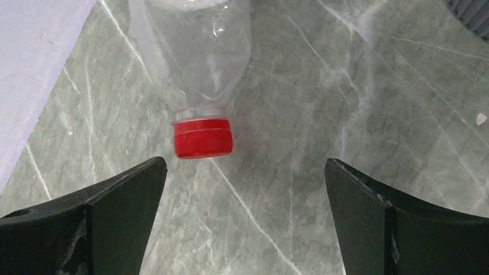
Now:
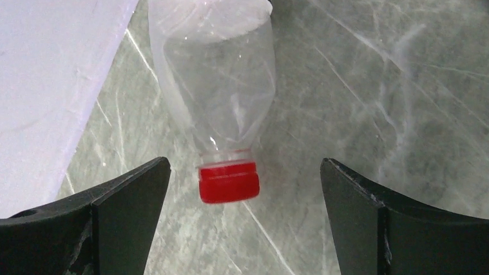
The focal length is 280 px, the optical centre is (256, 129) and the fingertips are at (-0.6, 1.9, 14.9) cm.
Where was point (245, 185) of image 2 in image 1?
[219, 140]
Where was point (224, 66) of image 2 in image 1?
[204, 29]
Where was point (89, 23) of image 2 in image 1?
out of view
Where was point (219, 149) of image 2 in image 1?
[195, 105]
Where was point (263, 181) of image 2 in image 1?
[236, 143]
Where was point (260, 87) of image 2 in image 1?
[237, 50]
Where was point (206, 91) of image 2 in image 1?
[185, 48]
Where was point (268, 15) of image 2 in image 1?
out of view
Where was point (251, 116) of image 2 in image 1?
[227, 76]
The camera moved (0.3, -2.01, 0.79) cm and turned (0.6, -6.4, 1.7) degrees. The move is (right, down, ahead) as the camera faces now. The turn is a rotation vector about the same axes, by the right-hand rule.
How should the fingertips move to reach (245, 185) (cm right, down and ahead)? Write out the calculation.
Match in image 1: (219, 140)
Lens distortion: small
Corrected for the turn = (219, 140) rotated by (-0.6, 6.4, -1.7) degrees = (251, 143)
Disparity in y = 143 - 185 = -42 px
Pixels from centre = 143 - 129 = 14 px
Depth = (focal length * move down - pixels from centre * move ahead) / disparity = (280 * (-2.01) - 14 * 0.79) / (-42) = (-562.8 - 11.06) / (-42) = -573.86 / (-42) = 13.7 cm
Right of the camera = (x - centre x) * depth / focal length = (245 - 256) * 13.7 / 280 = -0.5 cm
Down from the camera = (y - centre y) * depth / focal length = (185 - 129) * 13.7 / 280 = 2.7 cm
Offset = (right, down, depth) - fingertips = (-0.5, 2.7, 13.7) - (-0.6, 1.9, 14.9) = (0.1, 0.8, -1.2) cm
Between the fingers? yes
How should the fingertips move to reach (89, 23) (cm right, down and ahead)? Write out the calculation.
Match in image 1: out of view, so can't triangulate
Estimated depth ≈ 21.7 cm
Right of the camera = (x - centre x) * depth / focal length = (89 - 256) * 21.7 / 280 = -12.9 cm
Down from the camera = (y - centre y) * depth / focal length = (23 - 129) * 21.7 / 280 = -8.2 cm
Offset = (right, down, depth) - fingertips = (-12.9, -8.2, 21.7) - (-0.6, 1.9, 14.9) = (-12.3, -10.1, 6.8) cm
Between the fingers? no
